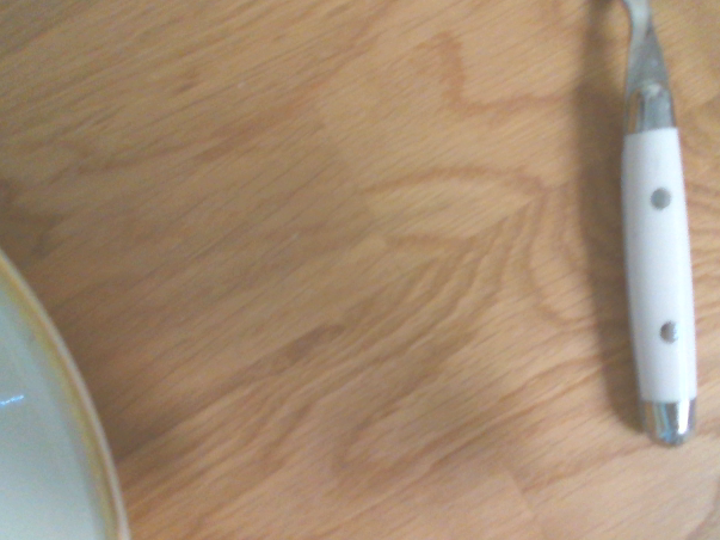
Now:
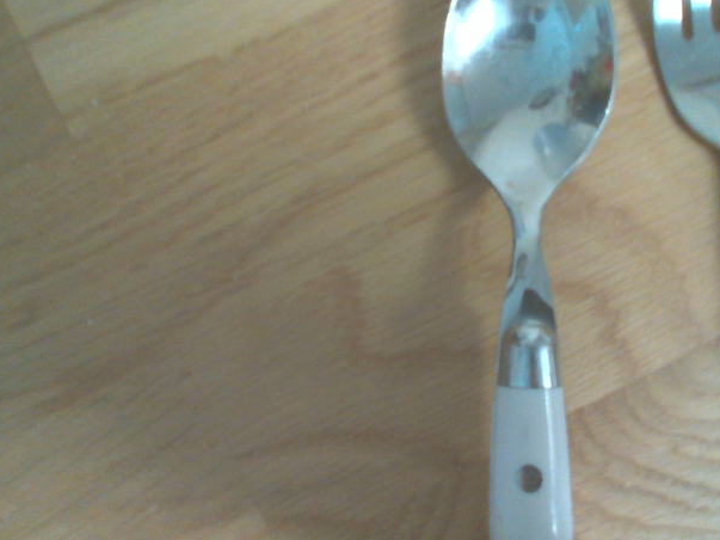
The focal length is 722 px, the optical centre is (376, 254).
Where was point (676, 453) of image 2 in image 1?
[718, 173]
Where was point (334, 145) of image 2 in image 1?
out of view
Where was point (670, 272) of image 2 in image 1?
[711, 25]
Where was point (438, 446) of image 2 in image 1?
[526, 176]
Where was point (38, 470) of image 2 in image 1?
[205, 207]
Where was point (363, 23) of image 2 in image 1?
out of view
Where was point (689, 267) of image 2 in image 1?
out of view
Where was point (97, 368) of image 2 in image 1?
[246, 123]
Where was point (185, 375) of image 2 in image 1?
[318, 126]
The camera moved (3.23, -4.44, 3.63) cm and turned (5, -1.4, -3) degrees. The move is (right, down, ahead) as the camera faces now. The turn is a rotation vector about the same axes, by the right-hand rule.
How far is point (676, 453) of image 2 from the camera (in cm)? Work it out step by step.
Match in image 1: (718, 173)
Lens distortion: small
Without the rotation = (718, 173) rotated by (-5, 1.4, 3) degrees = (740, 254)
Shift in y = 254 − 453 = -199 px
Pixels from centre = 254 − 254 = 0 px
Depth = (focal length × move down − pixels from centre × move ahead) ÷ shift = (722 × (-4.44) − 0 × 3.63) ÷ (-199) = (-3205.68 − 0) ÷ (-199) = -3205.68 ÷ (-199) = 16.1 cm
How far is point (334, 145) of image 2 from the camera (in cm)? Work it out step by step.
Match in image 1: out of view, so can't triangulate
Depth by eye ≈ 16.2 cm
